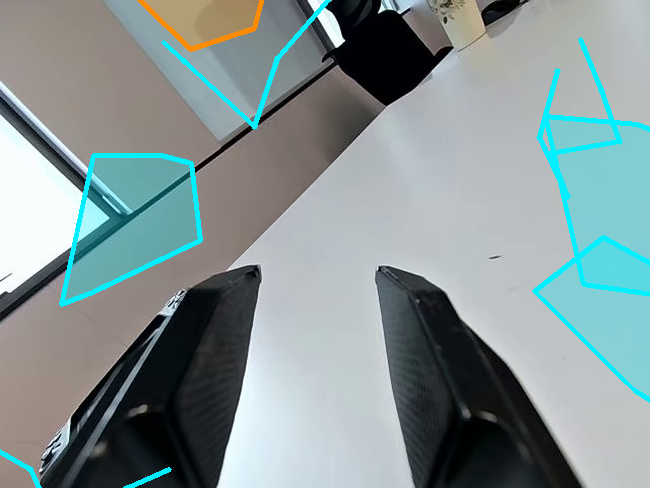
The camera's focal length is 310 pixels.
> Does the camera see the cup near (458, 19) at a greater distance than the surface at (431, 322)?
yes
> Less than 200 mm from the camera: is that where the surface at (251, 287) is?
yes
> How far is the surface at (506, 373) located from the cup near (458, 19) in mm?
914 mm
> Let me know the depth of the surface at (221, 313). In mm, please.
67 mm
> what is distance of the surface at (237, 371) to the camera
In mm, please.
76 mm
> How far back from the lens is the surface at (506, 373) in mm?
59 mm
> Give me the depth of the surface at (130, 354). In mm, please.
60 mm
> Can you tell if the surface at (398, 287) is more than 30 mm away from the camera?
yes
